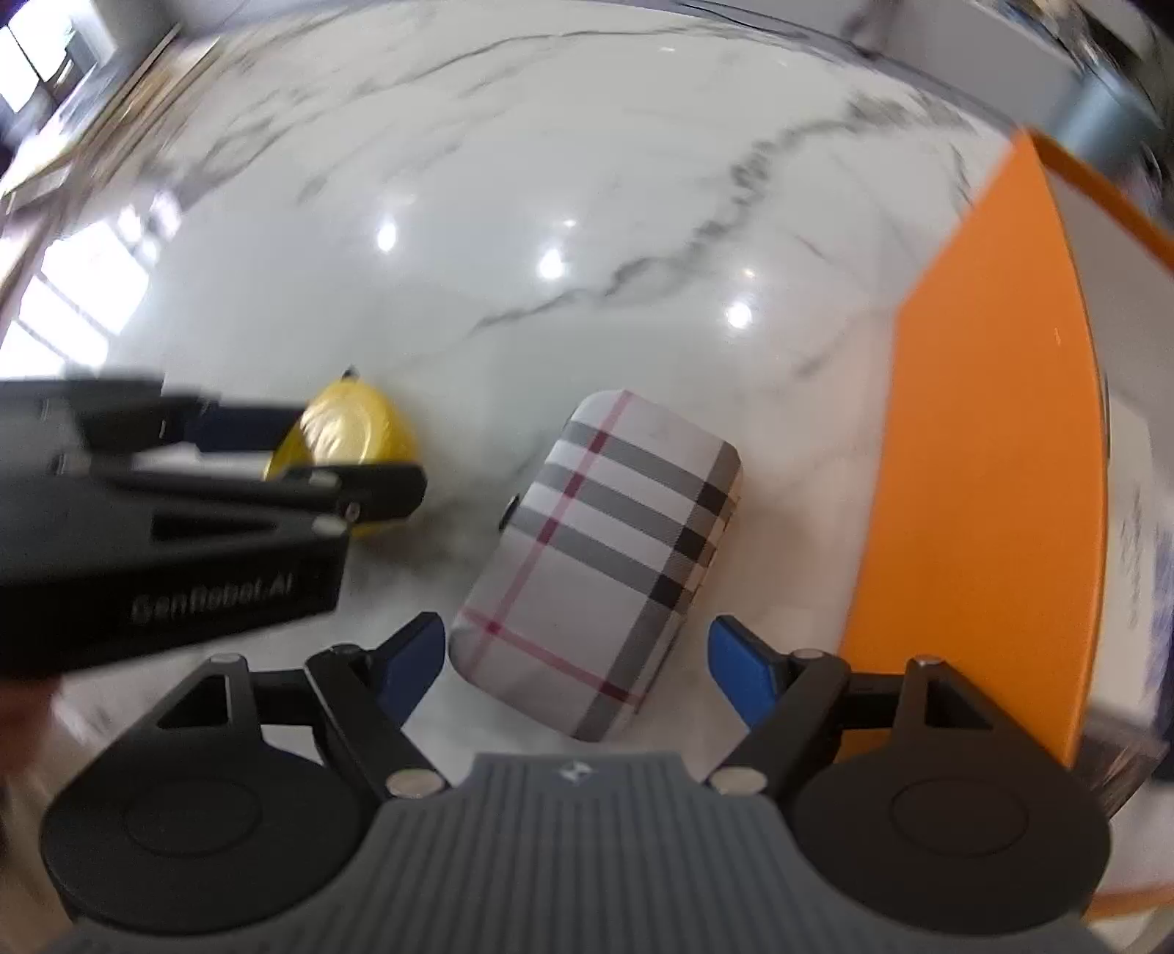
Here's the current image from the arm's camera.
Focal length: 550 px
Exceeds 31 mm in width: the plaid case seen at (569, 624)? Yep.
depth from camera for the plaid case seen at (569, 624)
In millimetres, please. Roughly 140 mm.
